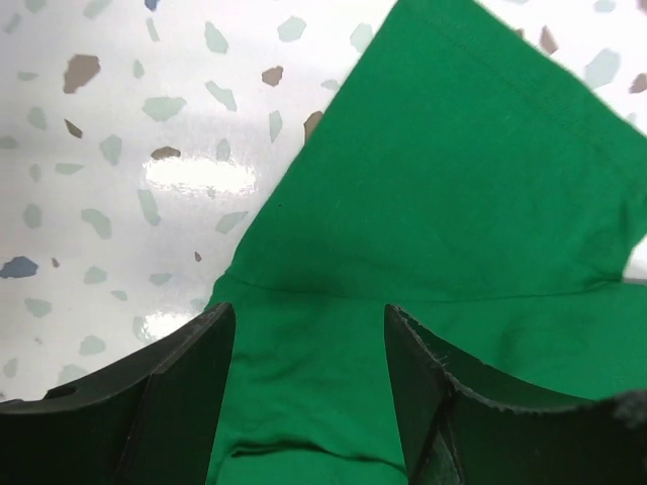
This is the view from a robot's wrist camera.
### How far forward along the tool axis does the bright green soft-fabric t-shirt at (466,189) sit relative to the gripper's fingertips? Tell me briefly.
Something like 75 mm.

### So is the bright green soft-fabric t-shirt left of the fingers, or right of them? Answer in a sentence.
Pretty sure it's right.

